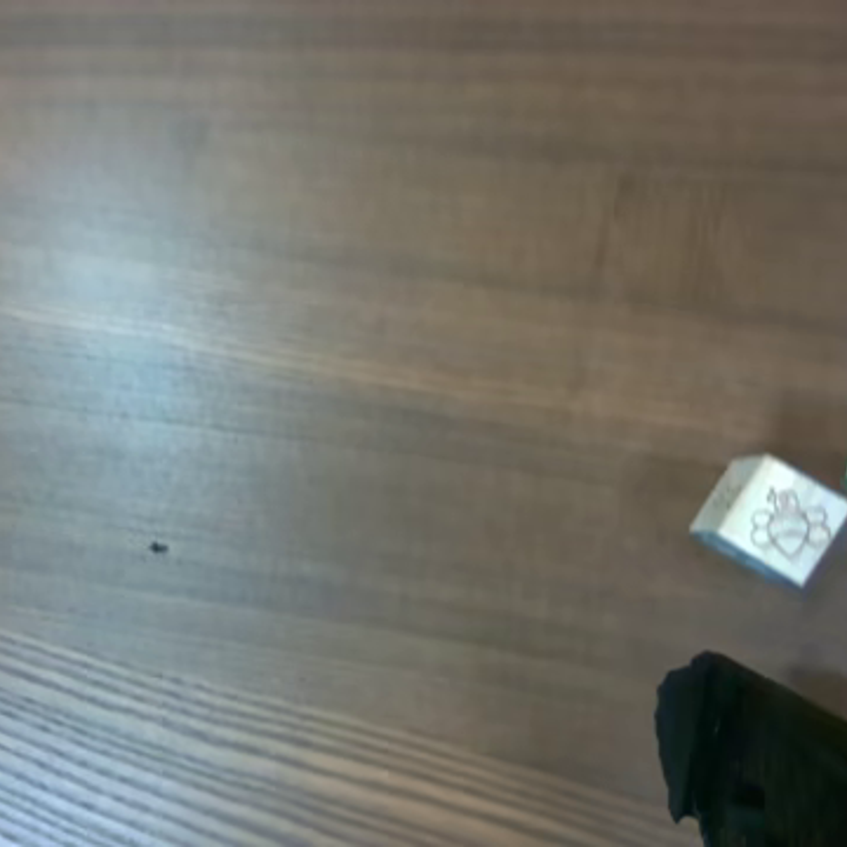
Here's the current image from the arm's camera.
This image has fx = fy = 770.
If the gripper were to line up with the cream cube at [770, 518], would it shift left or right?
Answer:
right
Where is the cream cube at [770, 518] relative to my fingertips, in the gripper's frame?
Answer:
right: 0.143 m; down: 0.058 m; forward: 0.130 m
